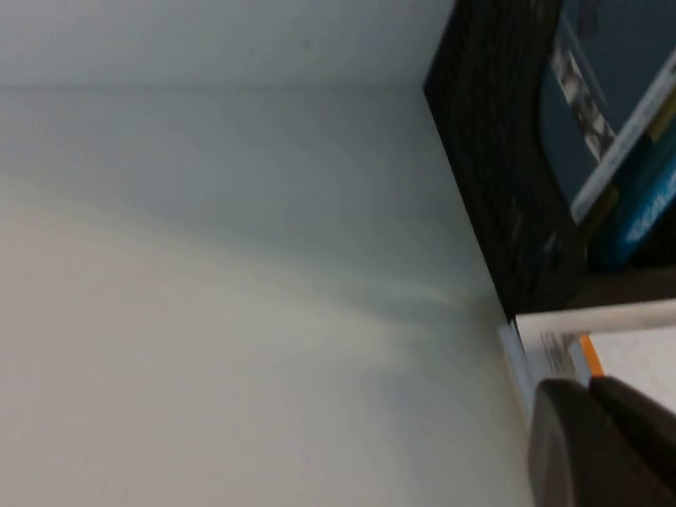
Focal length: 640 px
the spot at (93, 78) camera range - 520 mm
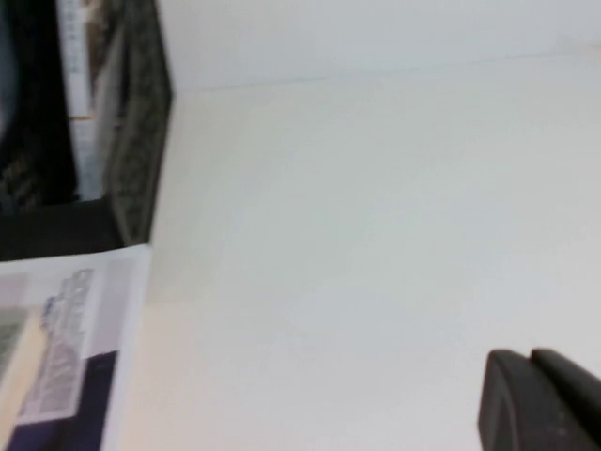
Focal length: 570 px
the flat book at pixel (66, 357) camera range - 342 mm
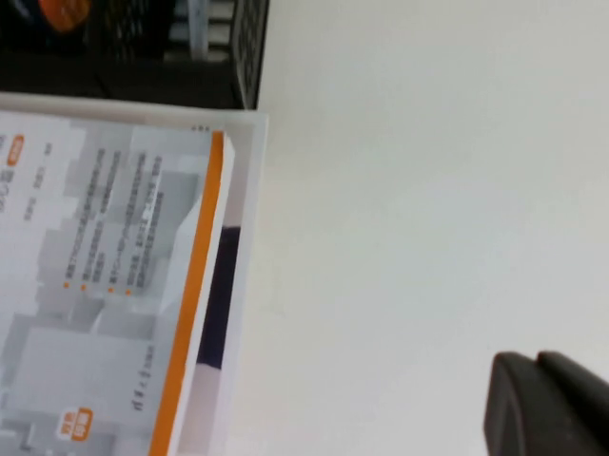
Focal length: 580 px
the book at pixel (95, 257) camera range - 308 mm
